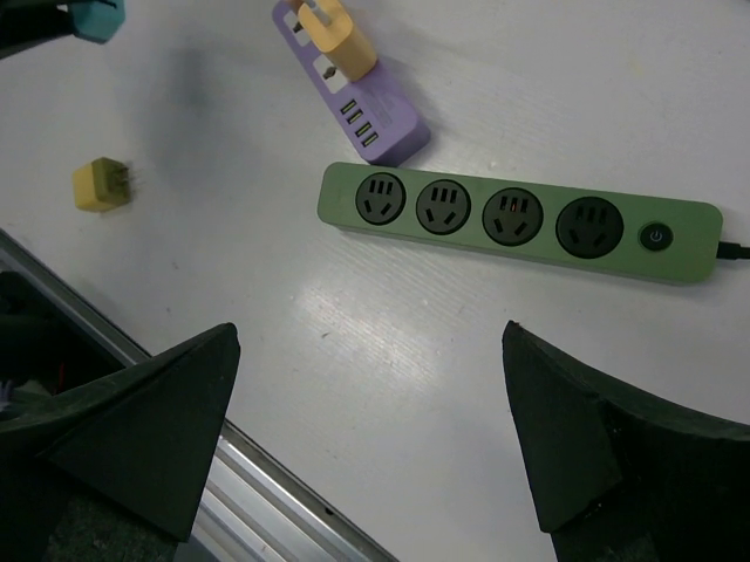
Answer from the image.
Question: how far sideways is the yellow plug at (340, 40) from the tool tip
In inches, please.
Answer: 0.9 inches to the left or so.

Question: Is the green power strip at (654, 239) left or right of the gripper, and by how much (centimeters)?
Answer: It comes to 15.7 centimeters to the right.

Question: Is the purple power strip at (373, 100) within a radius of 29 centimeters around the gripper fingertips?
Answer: yes

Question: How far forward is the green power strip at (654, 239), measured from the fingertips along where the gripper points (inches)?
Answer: Looks like 4.0 inches.

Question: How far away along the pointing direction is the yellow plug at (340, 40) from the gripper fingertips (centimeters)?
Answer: 21.7 centimeters forward.

